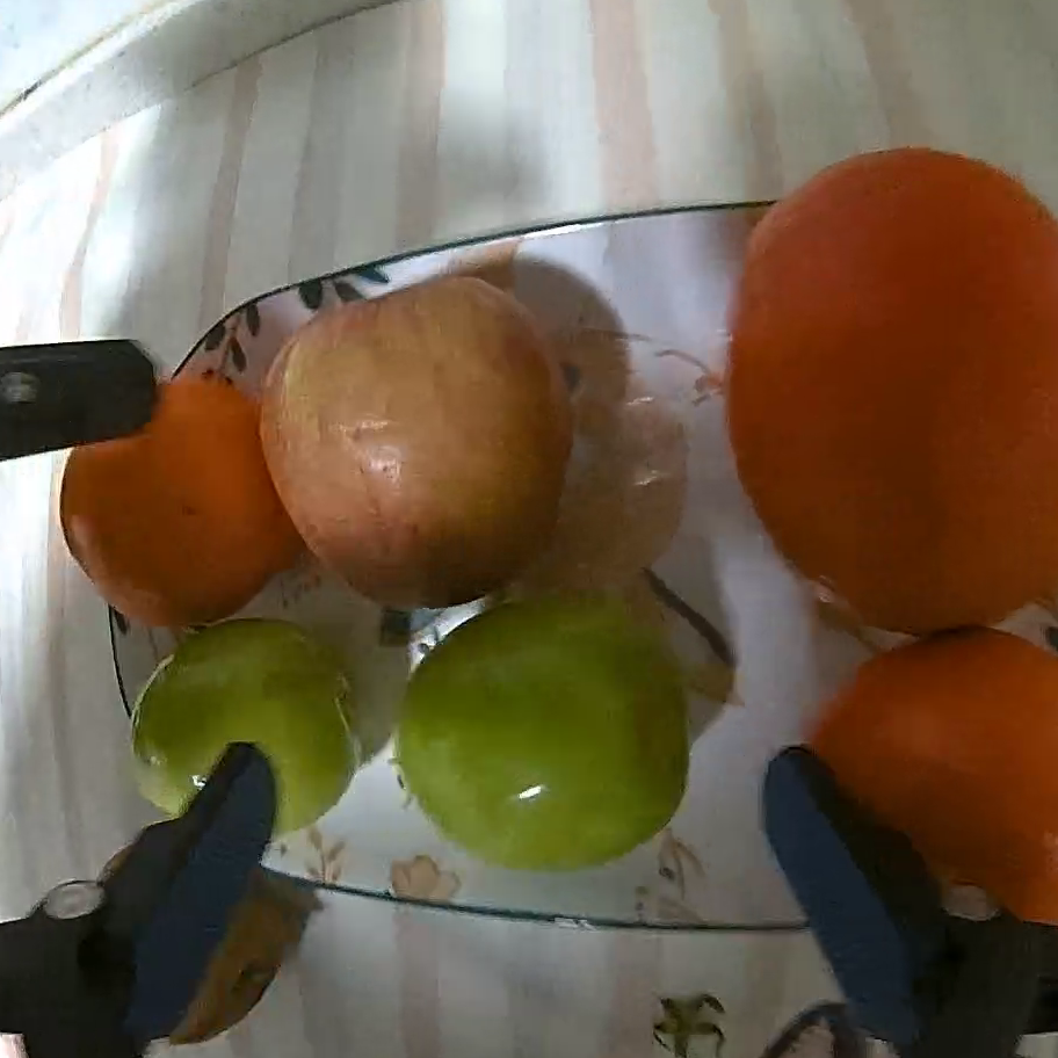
Which side of the big orange at 176,523, left or right in the camera view, faces away from the green fruit at 544,727? Answer: left
If the robot kept only the left half of the image, would the big orange at 176,523 still be visible? Answer: yes
